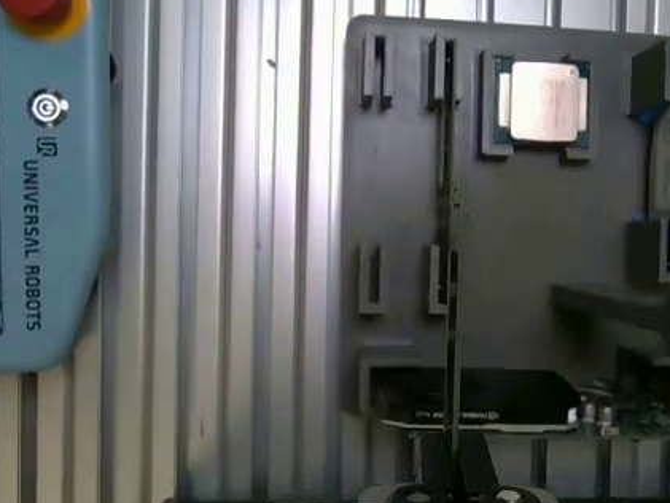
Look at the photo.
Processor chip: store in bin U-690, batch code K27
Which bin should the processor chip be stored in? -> Bin U-690
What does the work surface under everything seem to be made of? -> Metal, probably aluminium
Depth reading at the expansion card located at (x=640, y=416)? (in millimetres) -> 278 millimeters
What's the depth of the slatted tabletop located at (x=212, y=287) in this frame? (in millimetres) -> 348 millimeters
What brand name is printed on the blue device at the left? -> Universal Robots
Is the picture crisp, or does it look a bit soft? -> A bit soft and blurry
